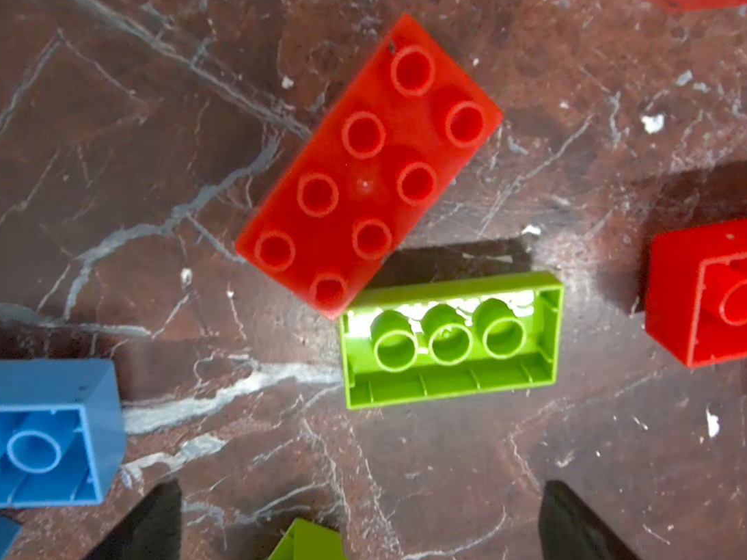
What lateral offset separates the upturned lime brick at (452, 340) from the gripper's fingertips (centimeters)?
Approximately 2.9 centimetres right.
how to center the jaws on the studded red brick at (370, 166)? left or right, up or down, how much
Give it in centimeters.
I'd say 0.4 centimetres right and 5.5 centimetres up.
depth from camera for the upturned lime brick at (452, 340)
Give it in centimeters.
Depth: 13.9 centimetres.
